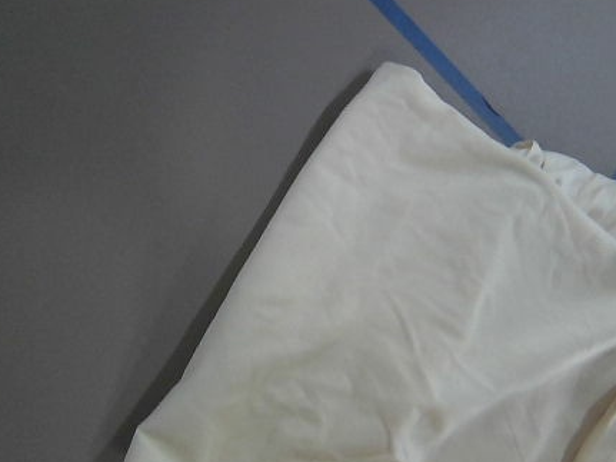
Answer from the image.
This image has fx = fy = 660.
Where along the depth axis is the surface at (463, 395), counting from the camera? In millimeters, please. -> roughly 336mm
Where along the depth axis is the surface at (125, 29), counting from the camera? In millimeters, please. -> roughly 291mm
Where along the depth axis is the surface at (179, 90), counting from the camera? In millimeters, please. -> roughly 299mm
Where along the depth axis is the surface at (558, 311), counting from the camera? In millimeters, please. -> roughly 359mm
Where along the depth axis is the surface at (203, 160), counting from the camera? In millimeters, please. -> roughly 301mm
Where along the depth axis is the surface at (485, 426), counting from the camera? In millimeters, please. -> roughly 347mm
